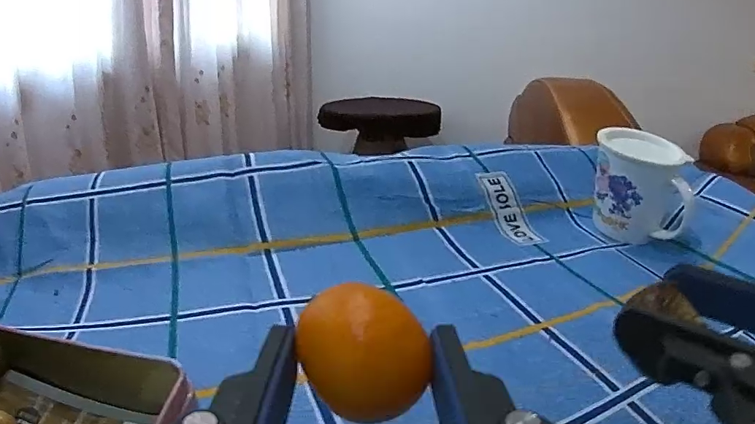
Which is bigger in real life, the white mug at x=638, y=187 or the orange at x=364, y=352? white mug
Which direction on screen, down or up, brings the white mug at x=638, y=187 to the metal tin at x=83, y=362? down
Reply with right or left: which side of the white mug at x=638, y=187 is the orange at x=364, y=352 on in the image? left
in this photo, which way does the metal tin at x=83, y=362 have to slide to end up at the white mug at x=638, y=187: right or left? right
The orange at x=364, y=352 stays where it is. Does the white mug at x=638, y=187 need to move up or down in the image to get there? down
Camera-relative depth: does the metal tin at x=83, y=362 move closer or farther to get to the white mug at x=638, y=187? farther
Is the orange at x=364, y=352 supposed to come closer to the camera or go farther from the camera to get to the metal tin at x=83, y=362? farther
